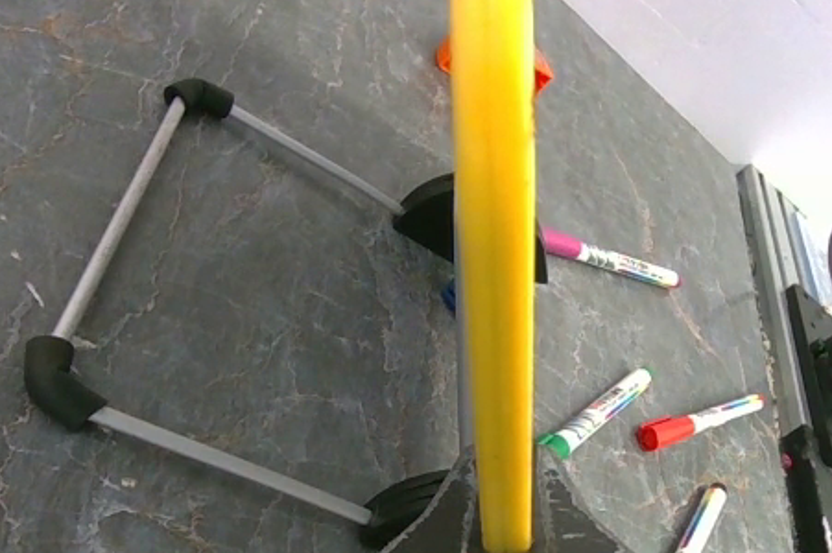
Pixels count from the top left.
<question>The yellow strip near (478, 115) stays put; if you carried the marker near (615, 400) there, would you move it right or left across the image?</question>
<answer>Left.</answer>
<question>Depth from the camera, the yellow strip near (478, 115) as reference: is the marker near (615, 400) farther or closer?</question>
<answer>Farther.</answer>
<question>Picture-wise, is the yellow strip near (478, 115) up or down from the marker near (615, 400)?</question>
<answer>Up.</answer>
